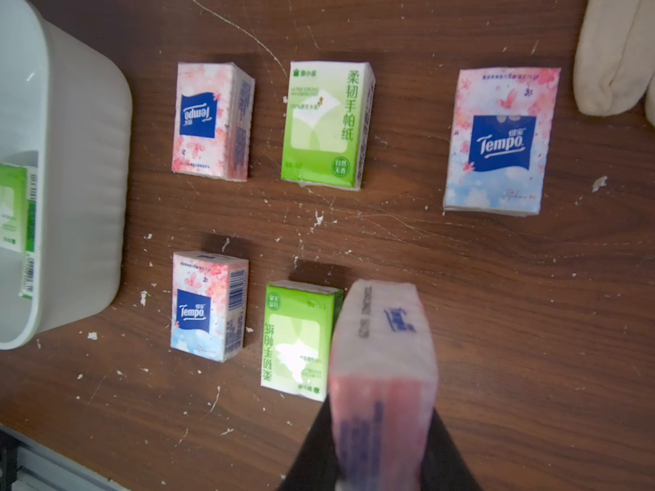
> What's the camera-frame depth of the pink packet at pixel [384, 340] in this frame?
7.1 cm
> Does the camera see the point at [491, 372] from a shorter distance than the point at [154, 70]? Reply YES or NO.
YES
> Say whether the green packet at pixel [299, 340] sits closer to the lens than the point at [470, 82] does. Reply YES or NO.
NO
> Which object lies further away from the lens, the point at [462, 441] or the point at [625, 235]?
The point at [462, 441]
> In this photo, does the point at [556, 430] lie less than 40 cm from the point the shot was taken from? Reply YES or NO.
YES
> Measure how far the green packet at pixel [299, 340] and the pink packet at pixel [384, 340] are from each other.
13.6 cm
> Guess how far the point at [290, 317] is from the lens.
19.9 cm
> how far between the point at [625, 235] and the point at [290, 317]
21.9 cm
